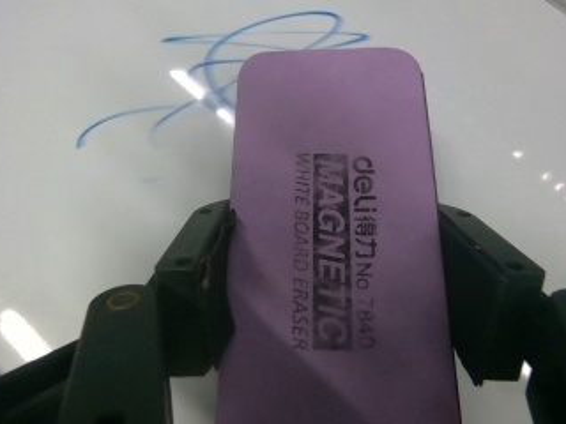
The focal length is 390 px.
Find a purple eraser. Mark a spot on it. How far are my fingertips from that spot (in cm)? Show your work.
Where the fingertips would meet: at (321, 234), depth ≈ 11.2 cm
Purple eraser: at (336, 357), depth ≈ 7.5 cm
Forward = object depth − fingertip depth = 7.5 − 11.2 = -3.7 cm
Right of the fingertips ≈ 0.0 cm
Down from the fingertips ≈ 2.2 cm
Straight-line distance = √(forward² + right² + down²) = √((-3.7)² + 0.0² + 2.2²) = 4.3 cm
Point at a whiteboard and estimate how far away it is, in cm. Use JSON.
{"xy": [75, 145], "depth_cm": 12.4}
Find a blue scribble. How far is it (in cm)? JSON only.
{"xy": [248, 37], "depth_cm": 14.3}
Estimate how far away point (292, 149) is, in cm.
8.7
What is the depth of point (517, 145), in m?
0.14
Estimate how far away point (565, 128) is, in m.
0.15
